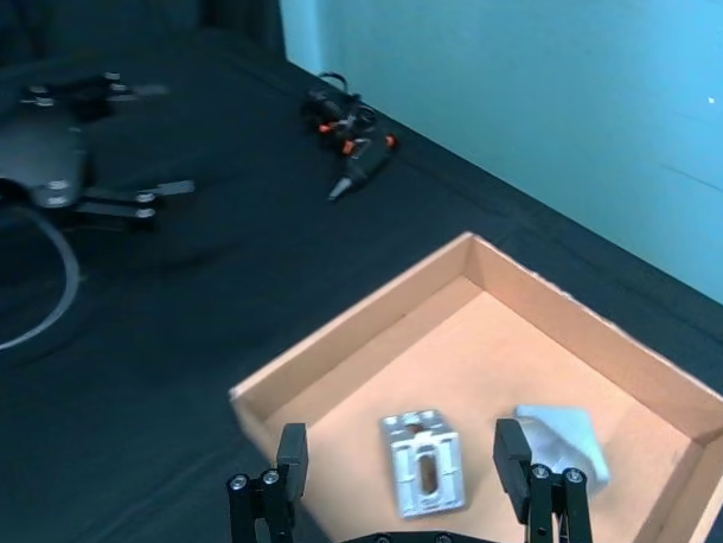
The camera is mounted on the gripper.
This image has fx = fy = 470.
1. Which one is farther, camera-wise: the spot at pixel <535, 247> or the spot at pixel <372, 346>?
Checking the spot at pixel <535, 247> against the spot at pixel <372, 346>, the farther from the camera turns out to be the spot at pixel <535, 247>.
2. How far is the angle iron from where the picture was taken?
Along the camera's viewing axis, the angle iron is 24.1 cm out.
3. Is the separation between the spot at pixel <383, 377> and the camera under 18 cm?
no
